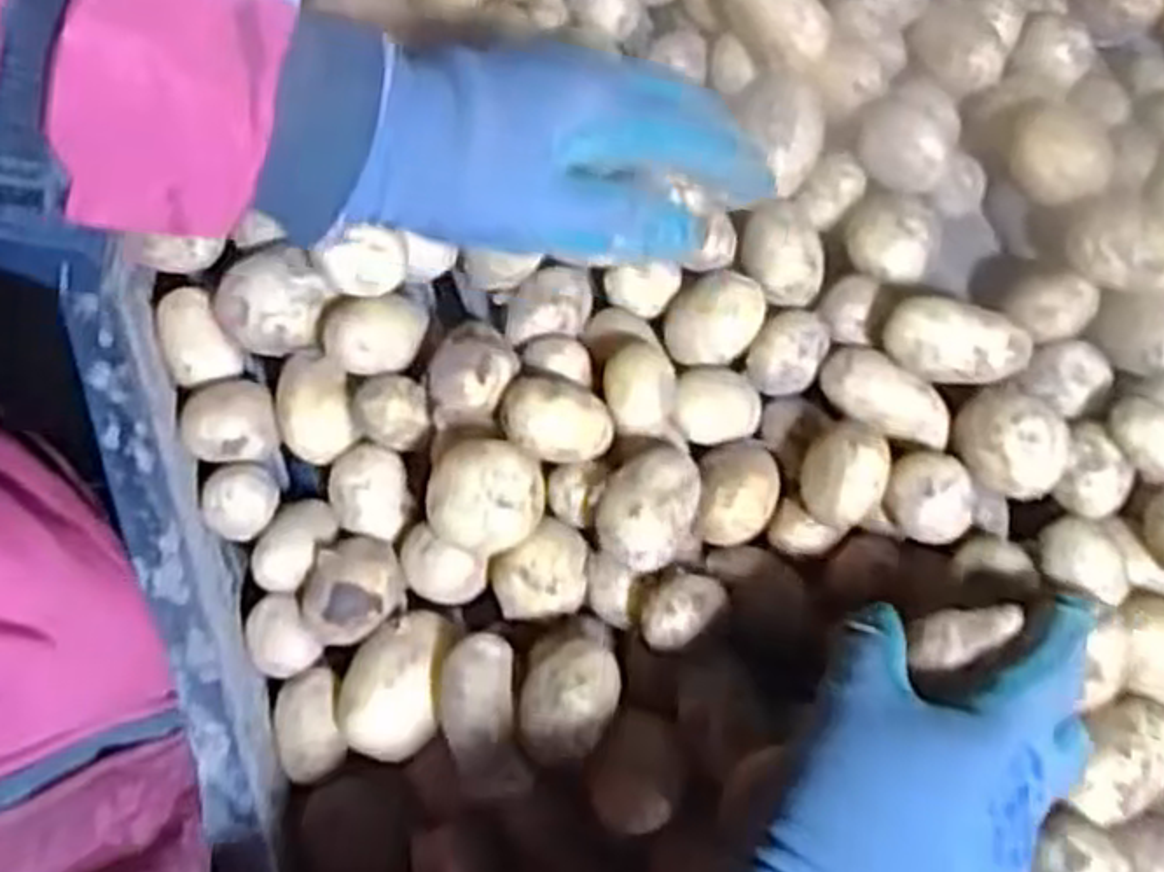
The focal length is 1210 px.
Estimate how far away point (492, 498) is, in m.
0.482
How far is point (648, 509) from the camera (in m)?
0.490
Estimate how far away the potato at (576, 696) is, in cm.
47.7
